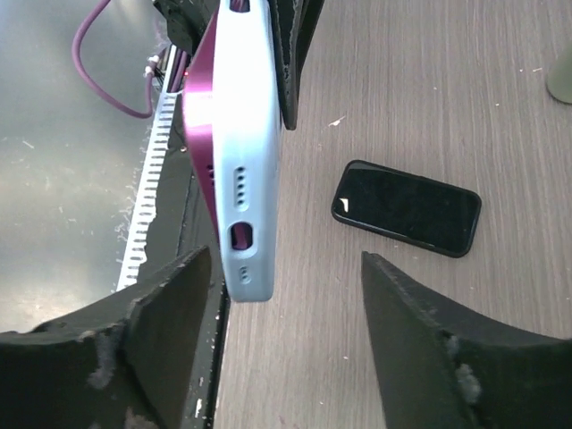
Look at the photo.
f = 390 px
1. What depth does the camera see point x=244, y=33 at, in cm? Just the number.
8.5
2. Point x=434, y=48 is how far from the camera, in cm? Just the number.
48.3
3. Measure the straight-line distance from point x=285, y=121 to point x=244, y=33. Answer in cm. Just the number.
10.0
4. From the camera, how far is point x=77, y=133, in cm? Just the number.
53.0
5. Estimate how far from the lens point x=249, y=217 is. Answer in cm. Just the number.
8.7
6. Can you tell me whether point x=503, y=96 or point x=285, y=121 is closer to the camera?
point x=285, y=121
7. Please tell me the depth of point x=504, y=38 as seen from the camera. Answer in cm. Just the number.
47.2
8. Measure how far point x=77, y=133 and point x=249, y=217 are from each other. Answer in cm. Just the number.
53.4
